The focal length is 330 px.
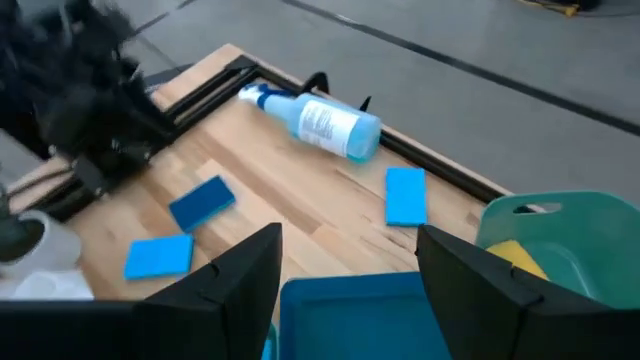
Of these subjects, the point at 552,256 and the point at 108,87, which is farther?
the point at 552,256

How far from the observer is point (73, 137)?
0.291 meters

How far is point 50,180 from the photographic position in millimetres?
648

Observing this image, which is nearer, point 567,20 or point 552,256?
point 552,256

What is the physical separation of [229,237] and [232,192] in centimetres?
8.8

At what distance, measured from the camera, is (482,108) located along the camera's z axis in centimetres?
182.4

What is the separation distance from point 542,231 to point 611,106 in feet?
6.048

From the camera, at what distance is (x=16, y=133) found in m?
0.837

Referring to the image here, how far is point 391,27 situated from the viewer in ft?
7.759

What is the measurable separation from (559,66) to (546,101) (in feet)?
1.112

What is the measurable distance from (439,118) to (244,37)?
5.237ft

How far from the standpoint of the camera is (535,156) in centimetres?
159.9

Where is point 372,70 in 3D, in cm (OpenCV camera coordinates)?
(33.8, -71.8, 210.9)

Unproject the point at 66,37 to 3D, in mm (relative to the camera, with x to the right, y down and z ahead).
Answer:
(-245, -139, 312)

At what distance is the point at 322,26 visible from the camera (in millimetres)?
2453

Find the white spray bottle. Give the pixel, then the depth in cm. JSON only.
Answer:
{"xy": [325, 126], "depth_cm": 56.2}

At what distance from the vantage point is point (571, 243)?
45.6cm

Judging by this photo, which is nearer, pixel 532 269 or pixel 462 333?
pixel 462 333
